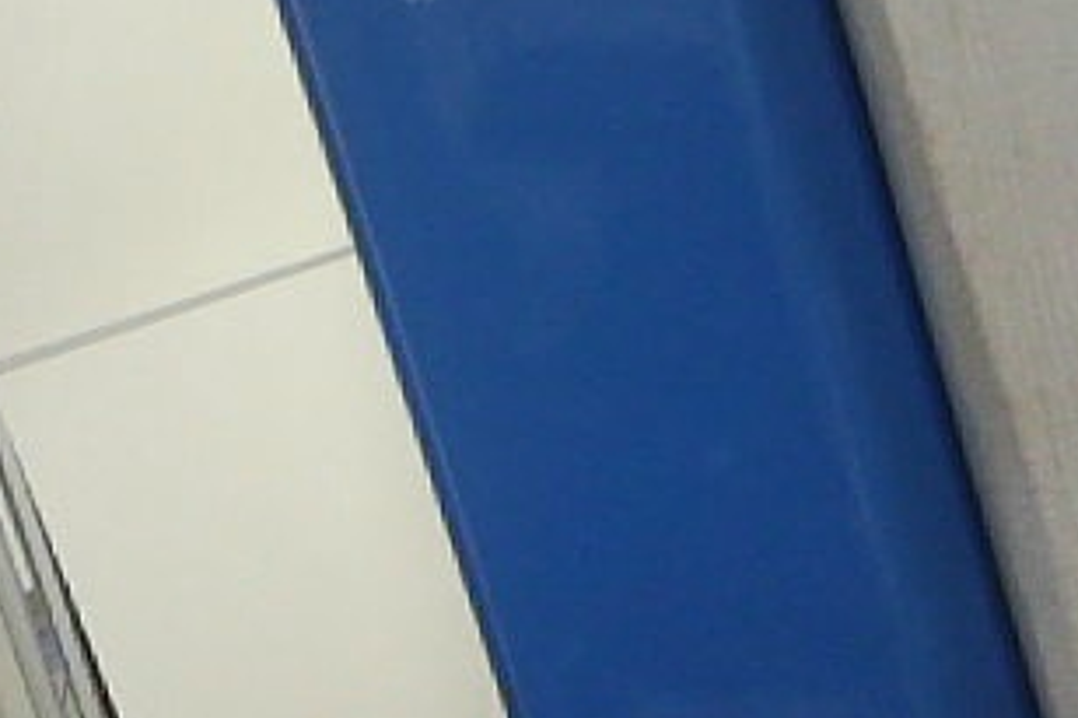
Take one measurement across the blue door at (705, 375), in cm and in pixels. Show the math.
Physical size ≈ 5.5 cm
Endpoints: (427, 455), (918, 315)
Size in pixels = sqrt((918 - 427)^2 + (455 - 315)^2) = 511 px
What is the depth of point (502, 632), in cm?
18.5
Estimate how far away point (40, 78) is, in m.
2.16
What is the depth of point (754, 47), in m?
0.16
